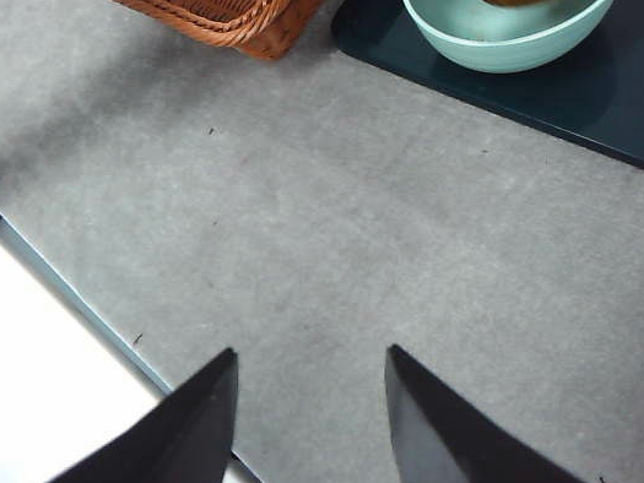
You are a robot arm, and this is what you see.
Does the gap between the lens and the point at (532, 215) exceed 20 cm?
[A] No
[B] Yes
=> B
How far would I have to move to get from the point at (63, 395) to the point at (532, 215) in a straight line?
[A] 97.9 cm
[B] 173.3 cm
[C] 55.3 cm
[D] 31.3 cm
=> D
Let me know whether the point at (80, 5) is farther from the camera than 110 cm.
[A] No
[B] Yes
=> A
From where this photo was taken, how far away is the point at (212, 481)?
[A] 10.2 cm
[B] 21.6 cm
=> A
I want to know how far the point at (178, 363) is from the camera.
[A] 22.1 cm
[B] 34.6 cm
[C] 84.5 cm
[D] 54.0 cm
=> B
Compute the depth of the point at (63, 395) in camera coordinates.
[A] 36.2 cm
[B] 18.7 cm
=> A
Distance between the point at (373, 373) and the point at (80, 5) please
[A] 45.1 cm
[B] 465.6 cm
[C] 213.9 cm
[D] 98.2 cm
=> A
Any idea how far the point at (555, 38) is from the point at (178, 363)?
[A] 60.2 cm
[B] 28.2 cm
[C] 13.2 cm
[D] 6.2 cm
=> B
